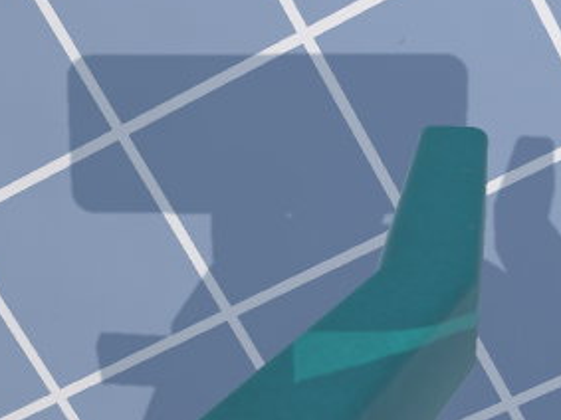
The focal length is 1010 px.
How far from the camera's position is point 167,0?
0.240m

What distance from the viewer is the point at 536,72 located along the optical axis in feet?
0.727

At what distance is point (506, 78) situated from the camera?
0.224 m

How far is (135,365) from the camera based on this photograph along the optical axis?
271 mm

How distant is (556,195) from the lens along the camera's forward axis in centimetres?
22.9
